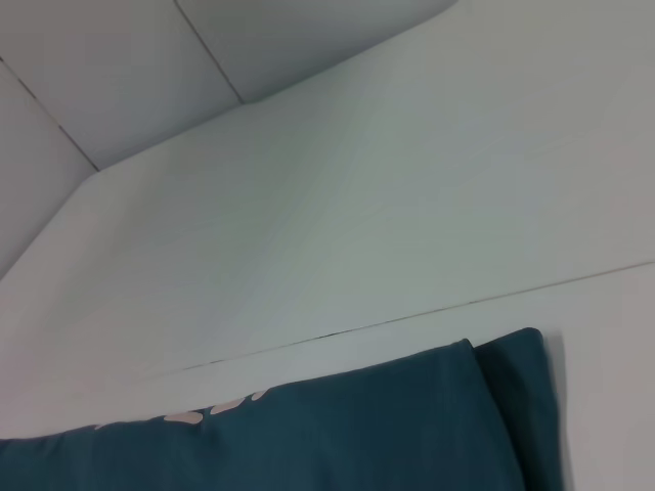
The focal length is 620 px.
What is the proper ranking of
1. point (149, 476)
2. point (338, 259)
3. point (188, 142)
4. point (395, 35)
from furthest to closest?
point (188, 142) > point (395, 35) > point (338, 259) > point (149, 476)

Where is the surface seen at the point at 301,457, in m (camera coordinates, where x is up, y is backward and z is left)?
(-0.131, -0.387, 0.020)

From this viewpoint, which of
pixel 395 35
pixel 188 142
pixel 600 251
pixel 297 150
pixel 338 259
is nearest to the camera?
pixel 600 251

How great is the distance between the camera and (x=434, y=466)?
0.330 metres

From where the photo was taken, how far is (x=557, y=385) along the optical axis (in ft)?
1.104

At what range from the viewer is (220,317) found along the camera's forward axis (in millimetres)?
568

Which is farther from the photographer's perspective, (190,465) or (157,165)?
(157,165)

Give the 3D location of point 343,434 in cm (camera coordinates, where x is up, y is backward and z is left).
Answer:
(-11.5, -38.3, -0.6)

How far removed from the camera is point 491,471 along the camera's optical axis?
1.024 ft

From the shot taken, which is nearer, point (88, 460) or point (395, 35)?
point (88, 460)

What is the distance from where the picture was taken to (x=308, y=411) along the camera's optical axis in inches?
16.33

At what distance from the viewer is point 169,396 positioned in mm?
517

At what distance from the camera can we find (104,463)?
19.52 inches

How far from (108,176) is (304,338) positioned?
800mm

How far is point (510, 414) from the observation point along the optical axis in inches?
13.06

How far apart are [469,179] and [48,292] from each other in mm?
622

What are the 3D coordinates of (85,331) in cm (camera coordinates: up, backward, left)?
(-9.5, -70.0, 27.8)

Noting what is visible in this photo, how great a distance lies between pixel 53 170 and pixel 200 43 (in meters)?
0.404

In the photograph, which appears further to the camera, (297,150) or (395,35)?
(395,35)

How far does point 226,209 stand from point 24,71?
1.995 feet

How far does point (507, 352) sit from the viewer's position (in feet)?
1.181

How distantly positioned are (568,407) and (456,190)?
23.6 cm

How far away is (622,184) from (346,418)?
0.796 feet
